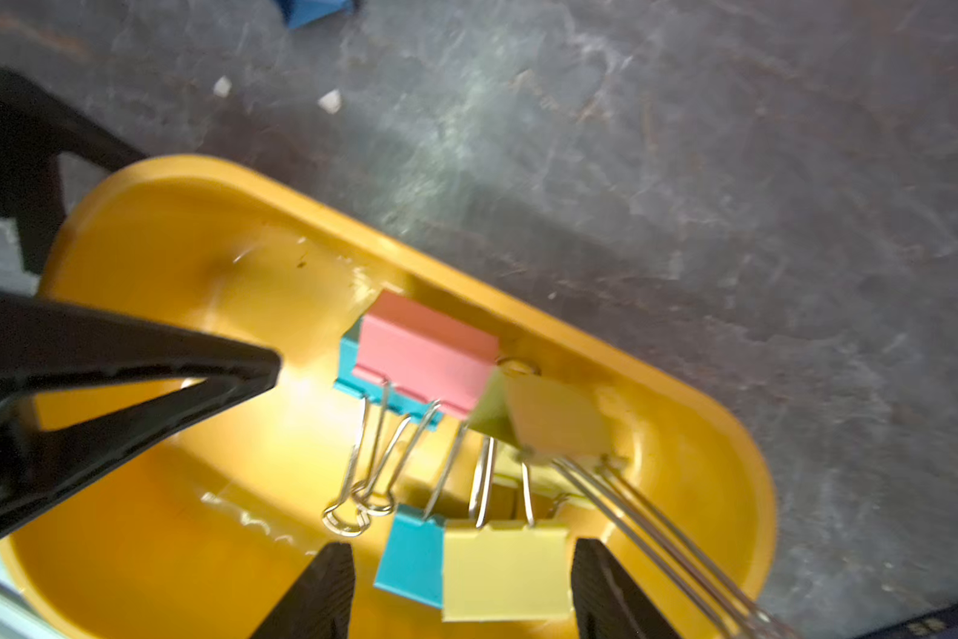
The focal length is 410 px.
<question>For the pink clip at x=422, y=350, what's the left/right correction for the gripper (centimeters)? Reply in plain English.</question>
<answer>Best guess: 1.4 cm left.</answer>
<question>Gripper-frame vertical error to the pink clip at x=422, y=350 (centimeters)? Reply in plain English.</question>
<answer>Nudge it 1.6 cm up.</answer>
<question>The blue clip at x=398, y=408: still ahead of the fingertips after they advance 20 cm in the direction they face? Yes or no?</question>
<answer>no</answer>
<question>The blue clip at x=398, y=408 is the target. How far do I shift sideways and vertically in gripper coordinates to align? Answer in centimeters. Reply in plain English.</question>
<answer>It's 2.9 cm left and 2.4 cm down.</answer>
